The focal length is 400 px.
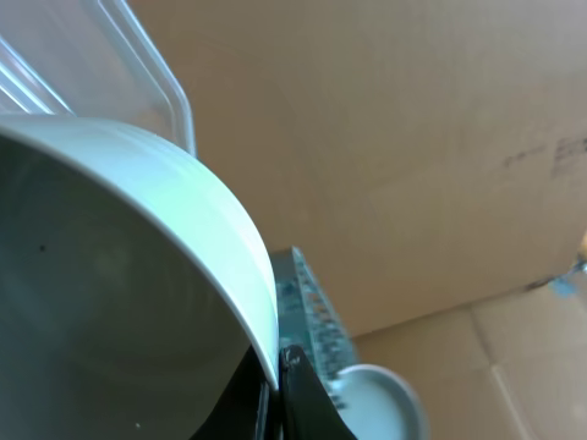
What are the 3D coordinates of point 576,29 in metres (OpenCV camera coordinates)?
(0.428, -0.288, 0.617)

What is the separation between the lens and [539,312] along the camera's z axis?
128.0cm

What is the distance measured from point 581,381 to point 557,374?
58 millimetres

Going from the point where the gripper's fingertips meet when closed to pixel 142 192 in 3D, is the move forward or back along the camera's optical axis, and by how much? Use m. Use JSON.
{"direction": "back", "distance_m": 0.027}

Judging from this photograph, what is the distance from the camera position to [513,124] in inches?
28.96

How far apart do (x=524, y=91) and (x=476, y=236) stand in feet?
1.318

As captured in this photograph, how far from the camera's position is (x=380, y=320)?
4.083ft

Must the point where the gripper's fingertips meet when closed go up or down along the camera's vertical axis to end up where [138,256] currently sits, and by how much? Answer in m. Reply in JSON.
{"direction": "up", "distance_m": 0.022}

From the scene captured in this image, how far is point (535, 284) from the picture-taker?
1269 millimetres

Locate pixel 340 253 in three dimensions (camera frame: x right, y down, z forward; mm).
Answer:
(109, 78, 935)

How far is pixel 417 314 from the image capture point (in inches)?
49.71

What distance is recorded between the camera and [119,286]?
0.131 metres

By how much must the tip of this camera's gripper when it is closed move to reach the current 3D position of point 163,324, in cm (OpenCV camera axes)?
(-3.8, 0.1, 3.6)

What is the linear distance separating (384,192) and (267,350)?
0.761 metres

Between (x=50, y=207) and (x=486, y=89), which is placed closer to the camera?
(x=50, y=207)

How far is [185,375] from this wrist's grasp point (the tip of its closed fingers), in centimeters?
5.2

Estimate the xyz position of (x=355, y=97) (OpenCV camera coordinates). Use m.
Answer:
(0.097, -0.194, 0.632)

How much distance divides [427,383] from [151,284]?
4.242 ft

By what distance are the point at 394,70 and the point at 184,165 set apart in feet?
1.927

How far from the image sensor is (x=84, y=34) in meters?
0.302

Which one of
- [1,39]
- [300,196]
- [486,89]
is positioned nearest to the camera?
[1,39]

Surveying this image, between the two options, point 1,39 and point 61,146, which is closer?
point 61,146

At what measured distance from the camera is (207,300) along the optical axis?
12.2cm

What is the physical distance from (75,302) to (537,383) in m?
1.381

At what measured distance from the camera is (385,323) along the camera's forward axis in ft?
4.159

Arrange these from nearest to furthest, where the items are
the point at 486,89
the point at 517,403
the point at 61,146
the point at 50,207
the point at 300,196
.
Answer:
the point at 61,146, the point at 50,207, the point at 486,89, the point at 300,196, the point at 517,403
